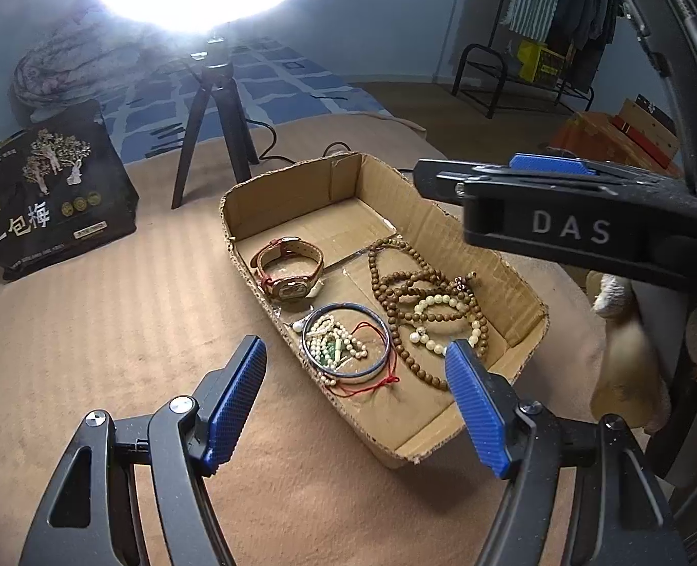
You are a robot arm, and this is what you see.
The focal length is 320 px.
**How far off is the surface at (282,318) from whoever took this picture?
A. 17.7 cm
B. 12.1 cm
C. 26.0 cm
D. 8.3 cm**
C.

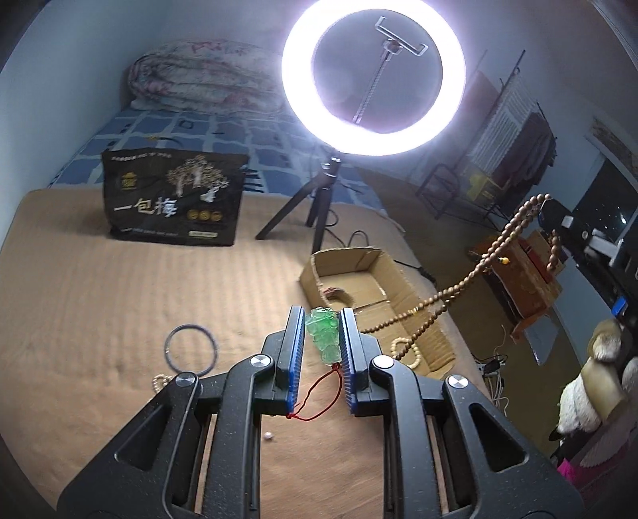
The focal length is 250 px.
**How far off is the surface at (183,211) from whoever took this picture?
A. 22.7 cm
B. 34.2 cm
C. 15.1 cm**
B.

